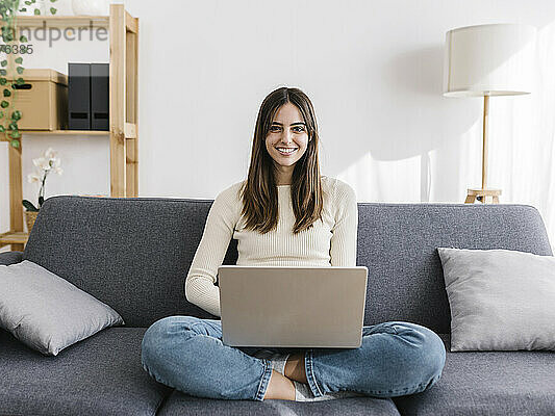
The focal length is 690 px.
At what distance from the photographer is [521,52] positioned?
3.02 m

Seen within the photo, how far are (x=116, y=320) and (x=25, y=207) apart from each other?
1498 millimetres

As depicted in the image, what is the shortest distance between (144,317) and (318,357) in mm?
733

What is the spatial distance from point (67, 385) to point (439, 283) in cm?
121

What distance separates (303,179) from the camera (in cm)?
220

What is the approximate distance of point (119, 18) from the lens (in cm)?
318

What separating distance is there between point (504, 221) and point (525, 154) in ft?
4.16

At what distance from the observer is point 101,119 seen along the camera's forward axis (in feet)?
10.8

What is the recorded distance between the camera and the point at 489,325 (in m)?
1.99

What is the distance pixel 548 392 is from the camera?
5.51ft

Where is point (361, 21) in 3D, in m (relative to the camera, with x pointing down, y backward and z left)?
(-0.93, -3.46, -0.42)

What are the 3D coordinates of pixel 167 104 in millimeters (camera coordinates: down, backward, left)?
(-530, -3526, 565)

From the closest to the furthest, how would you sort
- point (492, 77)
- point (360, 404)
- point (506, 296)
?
point (360, 404)
point (506, 296)
point (492, 77)

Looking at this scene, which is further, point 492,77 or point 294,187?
point 492,77

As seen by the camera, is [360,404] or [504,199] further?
[504,199]

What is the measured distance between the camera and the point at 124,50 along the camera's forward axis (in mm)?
3192

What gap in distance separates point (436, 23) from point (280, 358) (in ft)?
7.37

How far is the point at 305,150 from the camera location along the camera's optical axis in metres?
2.20

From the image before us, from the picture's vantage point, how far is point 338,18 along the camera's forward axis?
346 centimetres

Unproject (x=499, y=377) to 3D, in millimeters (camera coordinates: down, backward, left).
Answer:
(432, -1768, -566)

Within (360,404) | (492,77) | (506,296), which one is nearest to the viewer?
(360,404)

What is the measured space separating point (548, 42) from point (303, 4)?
4.01 ft

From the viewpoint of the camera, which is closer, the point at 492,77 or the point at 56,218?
the point at 56,218
